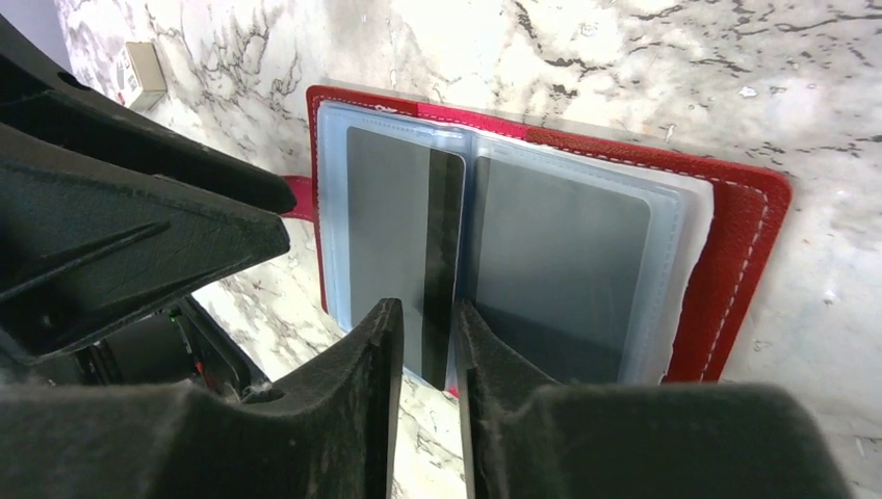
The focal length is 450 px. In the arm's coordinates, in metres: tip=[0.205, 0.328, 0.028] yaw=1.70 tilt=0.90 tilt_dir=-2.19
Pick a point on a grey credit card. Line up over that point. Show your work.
Grey credit card: at (387, 222)
Going straight down, the gripper lands at: (435, 306)
Gap right in the picture ≈ -0.021 m
Gap up in the picture ≈ 0.025 m
Picture right, in the arm's axes = (cos(yaw), sin(yaw)) = (cos(1.70), sin(1.70)) = (-0.129, 0.992)
Picture up, in the arm's axes = (-sin(yaw), cos(yaw)) = (-0.992, -0.129)
Move = gap right × picture right + gap up × picture up = -0.021 × (-0.129, 0.992) + 0.025 × (-0.992, -0.129) = (-0.022, -0.024) m
Goal = tip + move = (0.205, 0.328) + (-0.022, -0.024) = (0.183, 0.304) m
Length of the move = √((-0.022)² + (-0.024)²) = 0.033 m
Lined up to begin with (within 0.02 m)? 0.033 ≥ 0.02, so no
